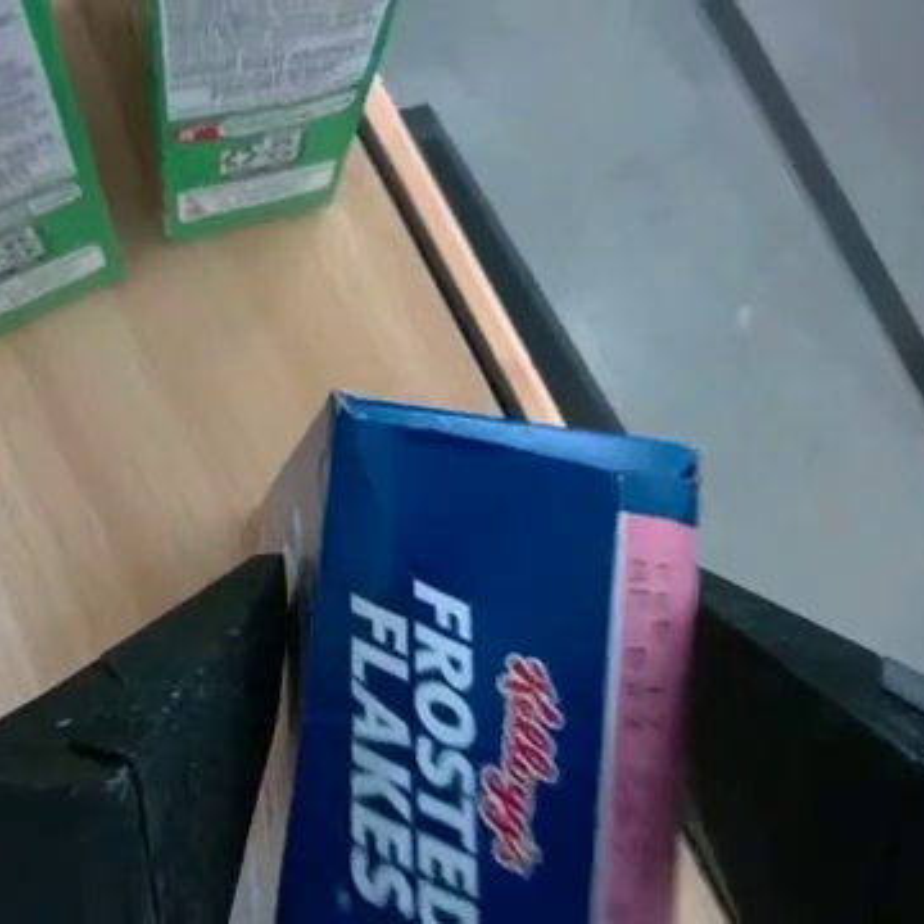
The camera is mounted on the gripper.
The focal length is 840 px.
From the end effector fingertips to the green box near [268, 62] it is 3.7 inches.
In camera coordinates, the blue cereal box near [486, 537] has a depth of 3.3 inches.
